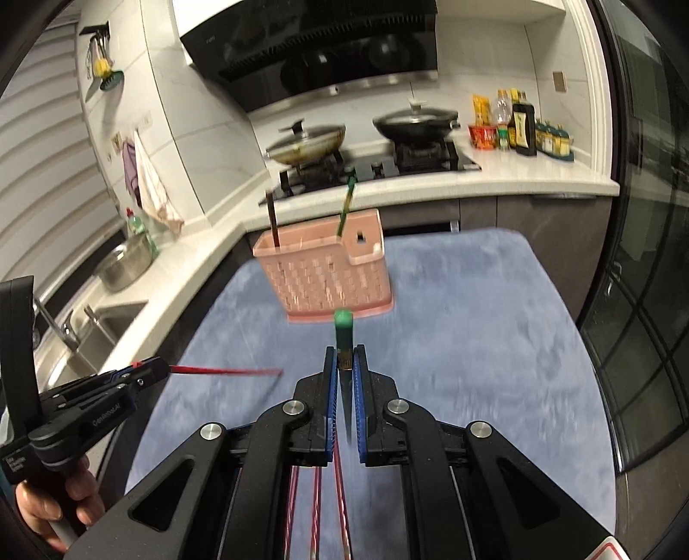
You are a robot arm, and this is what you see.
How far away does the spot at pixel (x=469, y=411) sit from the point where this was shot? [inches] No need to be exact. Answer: about 10in
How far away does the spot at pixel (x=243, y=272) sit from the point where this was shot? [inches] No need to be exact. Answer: about 25in
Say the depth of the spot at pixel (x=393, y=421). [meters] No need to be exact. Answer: about 0.07m
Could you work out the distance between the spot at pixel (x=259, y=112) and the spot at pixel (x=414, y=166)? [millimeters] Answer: about 794mm
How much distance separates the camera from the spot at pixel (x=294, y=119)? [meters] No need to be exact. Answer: about 1.08m
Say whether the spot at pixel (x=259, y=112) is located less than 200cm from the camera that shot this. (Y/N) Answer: Y
